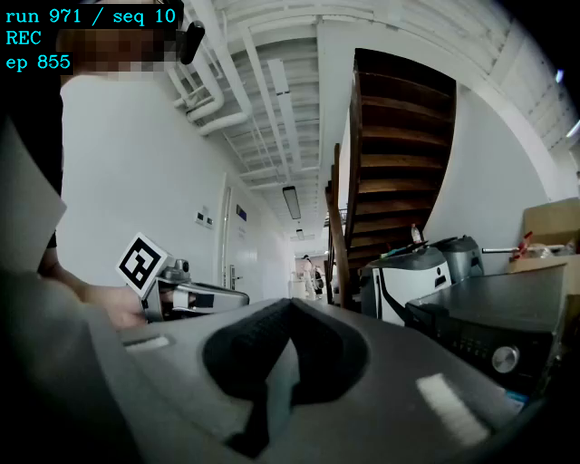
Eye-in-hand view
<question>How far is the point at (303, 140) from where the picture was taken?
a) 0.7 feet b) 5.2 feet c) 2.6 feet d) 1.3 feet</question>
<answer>b</answer>
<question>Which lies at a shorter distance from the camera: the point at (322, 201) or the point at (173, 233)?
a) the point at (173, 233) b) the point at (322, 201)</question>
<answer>a</answer>
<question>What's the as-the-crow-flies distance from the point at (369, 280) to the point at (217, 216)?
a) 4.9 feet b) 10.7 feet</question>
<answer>a</answer>
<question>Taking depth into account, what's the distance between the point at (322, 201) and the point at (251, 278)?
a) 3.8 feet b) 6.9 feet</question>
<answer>b</answer>
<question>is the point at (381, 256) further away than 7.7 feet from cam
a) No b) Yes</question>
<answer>a</answer>
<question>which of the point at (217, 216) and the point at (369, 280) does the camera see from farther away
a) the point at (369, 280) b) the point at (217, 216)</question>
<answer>b</answer>
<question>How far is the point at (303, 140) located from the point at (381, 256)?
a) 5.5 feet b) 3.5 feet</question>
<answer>a</answer>
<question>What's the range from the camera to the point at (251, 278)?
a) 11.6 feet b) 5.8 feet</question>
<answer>b</answer>
